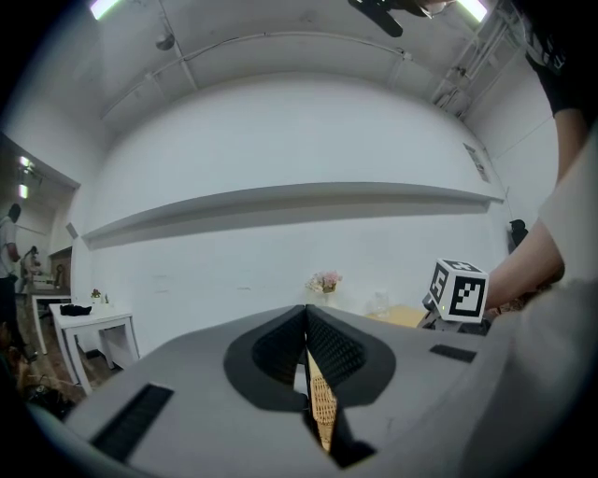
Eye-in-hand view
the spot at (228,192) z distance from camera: 0.669 m
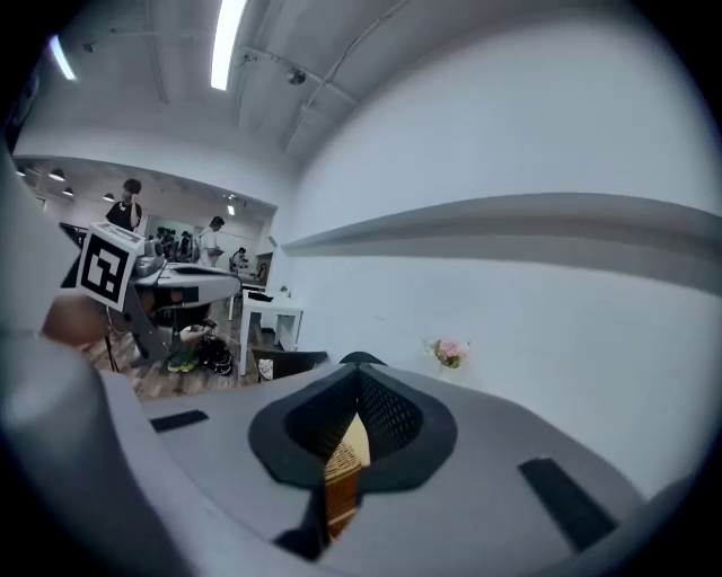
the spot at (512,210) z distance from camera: 0.411 m
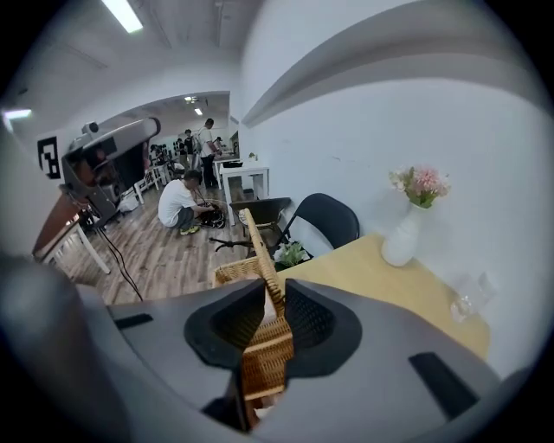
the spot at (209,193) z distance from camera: 2.905 m
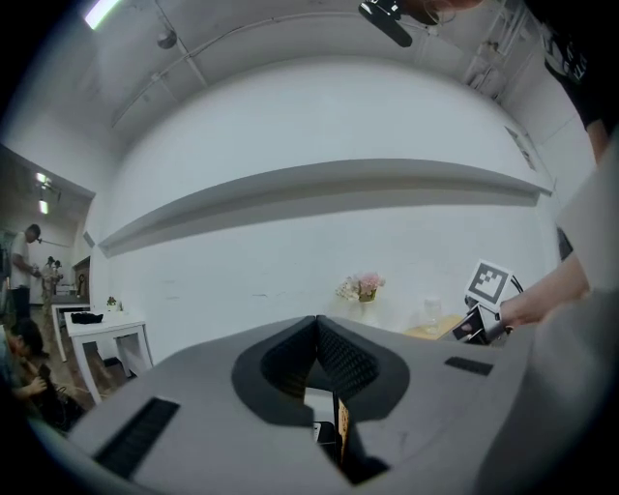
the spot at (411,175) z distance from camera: 0.611 m
